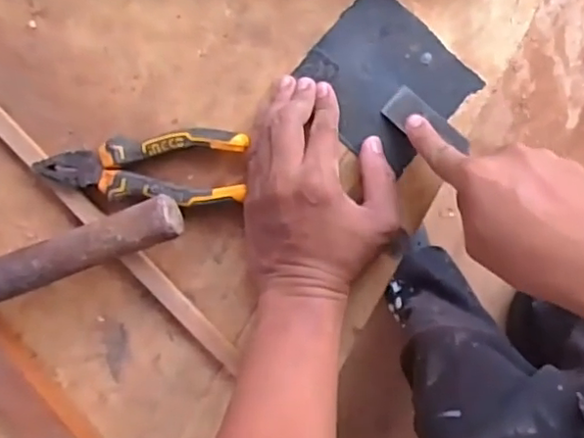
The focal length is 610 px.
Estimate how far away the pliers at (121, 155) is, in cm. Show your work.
Edge pixels: (31, 167), (249, 146)
Physical size across the line of sight ≈ 16.3 cm
Apparent size = sqrt((249 - 31)^2 + (167 - 146)^2) = 219 px
Depth = focal length * physical size / apparent size = 610 * 16.3 / 219 = 45.4 cm
